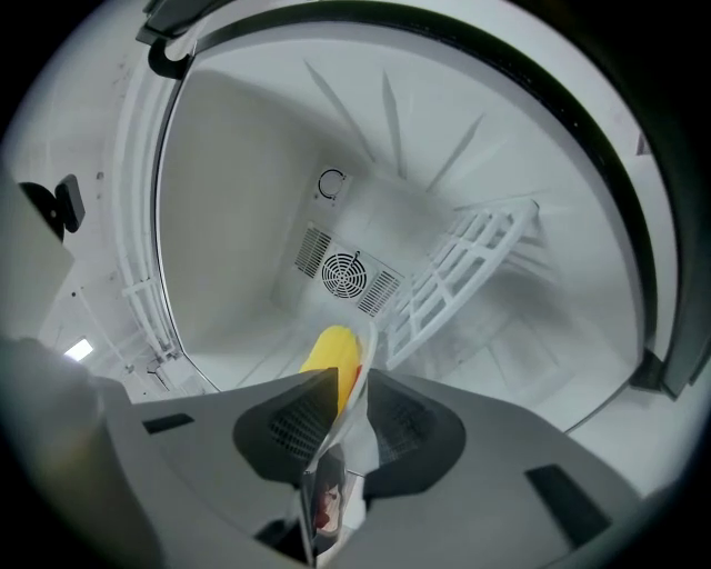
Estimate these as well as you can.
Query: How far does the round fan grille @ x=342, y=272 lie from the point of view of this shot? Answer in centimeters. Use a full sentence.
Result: The round fan grille @ x=342, y=272 is at a depth of 28.3 centimeters.
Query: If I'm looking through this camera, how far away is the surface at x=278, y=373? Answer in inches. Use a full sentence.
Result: The surface at x=278, y=373 lies at roughly 10.4 inches from the camera.
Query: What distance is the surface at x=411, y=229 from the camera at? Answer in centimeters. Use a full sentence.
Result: The surface at x=411, y=229 has a depth from the camera of 22.9 centimeters.
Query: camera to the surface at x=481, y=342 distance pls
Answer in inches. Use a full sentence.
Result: Measured from the camera, the surface at x=481, y=342 is 8.7 inches away.
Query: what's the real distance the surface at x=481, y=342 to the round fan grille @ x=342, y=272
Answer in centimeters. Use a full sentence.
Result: The actual distance between the surface at x=481, y=342 and the round fan grille @ x=342, y=272 is close to 25.8 centimeters.
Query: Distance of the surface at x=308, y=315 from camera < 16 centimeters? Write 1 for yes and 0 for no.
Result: 0
